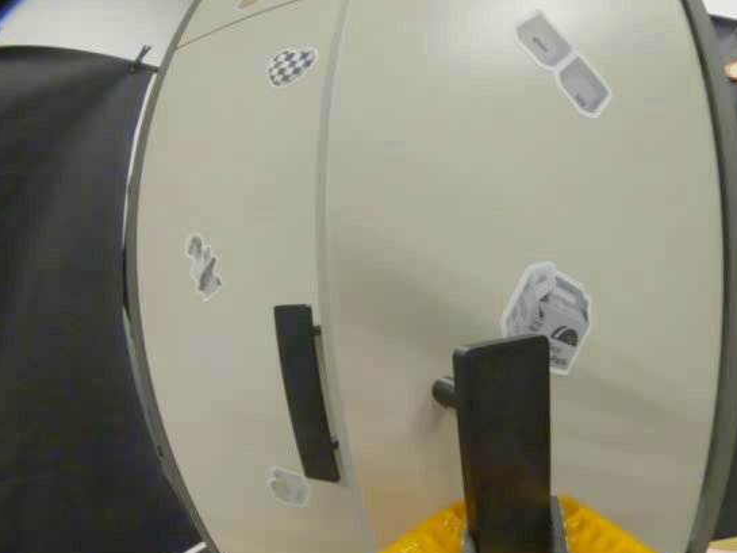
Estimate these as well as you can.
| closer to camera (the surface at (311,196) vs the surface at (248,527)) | The surface at (311,196). |
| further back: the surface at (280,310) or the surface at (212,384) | The surface at (212,384). |
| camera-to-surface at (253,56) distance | 0.36m. |
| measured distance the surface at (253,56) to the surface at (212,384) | 0.34m. |
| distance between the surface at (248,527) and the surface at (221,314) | 0.25m. |
